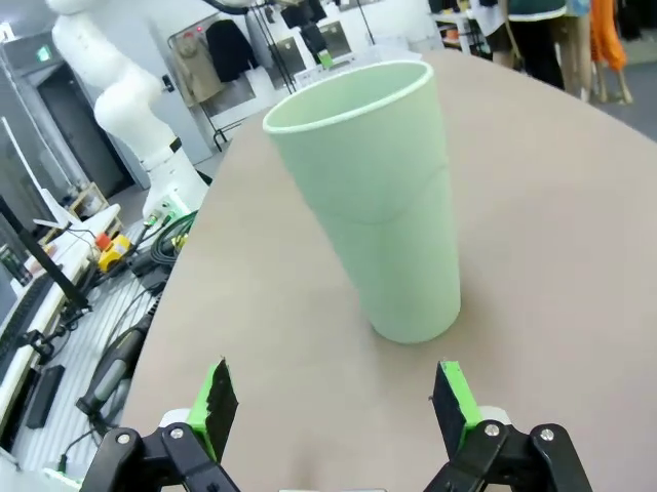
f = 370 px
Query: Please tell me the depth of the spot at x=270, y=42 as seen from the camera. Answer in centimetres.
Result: 323.3cm
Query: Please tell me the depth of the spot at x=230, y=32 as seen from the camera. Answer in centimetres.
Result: 310.3cm
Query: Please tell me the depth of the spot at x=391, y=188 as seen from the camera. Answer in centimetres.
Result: 15.7cm
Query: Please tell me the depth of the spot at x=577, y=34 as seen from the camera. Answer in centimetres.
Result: 146.6cm
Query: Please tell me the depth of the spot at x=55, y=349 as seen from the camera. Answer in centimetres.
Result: 67.1cm
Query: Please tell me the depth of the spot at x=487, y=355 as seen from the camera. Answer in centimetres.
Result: 21.1cm
